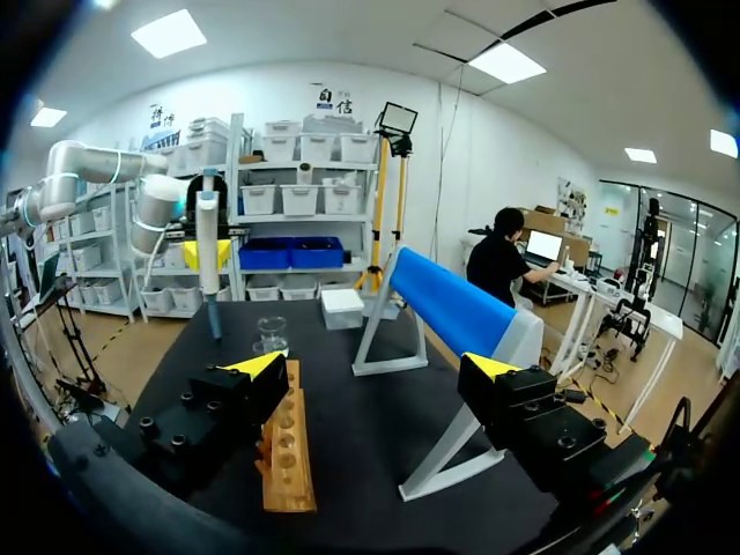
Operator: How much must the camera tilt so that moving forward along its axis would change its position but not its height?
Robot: About 18 deg.
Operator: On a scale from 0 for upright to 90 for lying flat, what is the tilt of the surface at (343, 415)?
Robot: About 90 deg.
